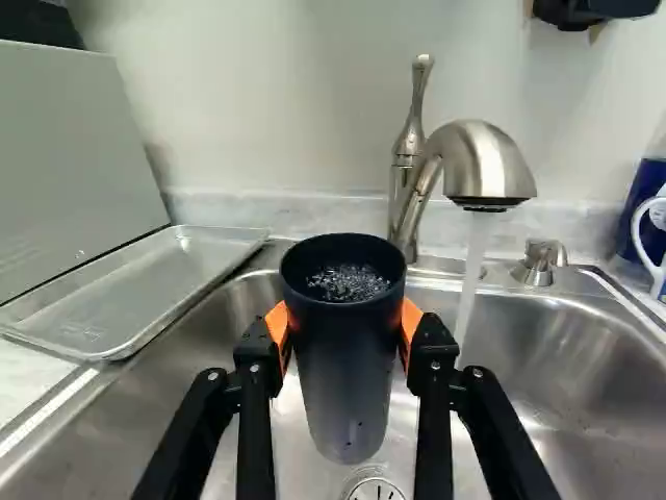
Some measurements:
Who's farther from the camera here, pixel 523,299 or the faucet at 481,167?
Pixel 523,299.
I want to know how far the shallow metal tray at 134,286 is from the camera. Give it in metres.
0.391 m.
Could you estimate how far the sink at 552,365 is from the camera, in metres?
0.348 m.
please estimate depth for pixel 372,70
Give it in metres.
0.386 m.
